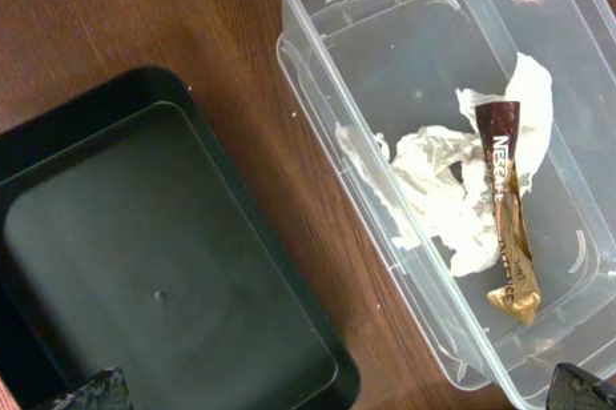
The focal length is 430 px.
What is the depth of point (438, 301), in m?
0.342
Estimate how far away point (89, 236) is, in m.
0.308
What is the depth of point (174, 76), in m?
0.298
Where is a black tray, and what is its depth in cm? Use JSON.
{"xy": [104, 254], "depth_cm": 30.9}
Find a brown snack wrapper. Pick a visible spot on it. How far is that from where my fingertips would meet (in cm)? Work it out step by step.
Where the fingertips would meet: at (338, 390), depth ≈ 9.5 cm
Brown snack wrapper: at (518, 297), depth ≈ 33.7 cm
Ahead = object depth - fingertip depth = 33.7 - 9.5 = 24.2 cm
Right of the fingertips ≈ 13.8 cm
Down from the fingertips ≈ 1.3 cm
Distance = √(ahead² + right² + down²) = √(24.2² + 13.8² + 1.3²) = 27.9 cm
